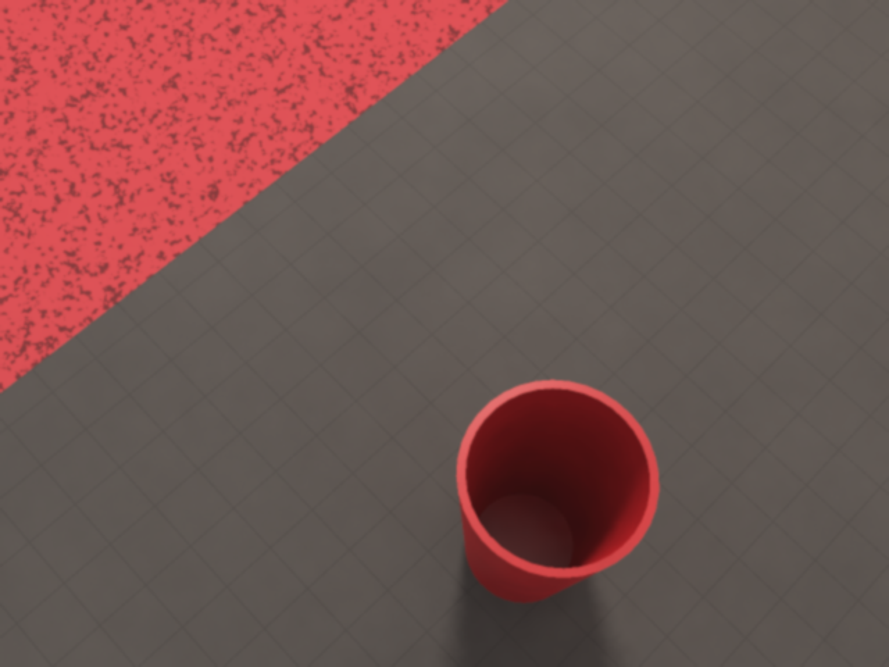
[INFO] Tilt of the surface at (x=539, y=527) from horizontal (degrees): 0 degrees
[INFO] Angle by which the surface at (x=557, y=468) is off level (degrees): 84 degrees
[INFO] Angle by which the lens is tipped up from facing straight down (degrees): 23 degrees
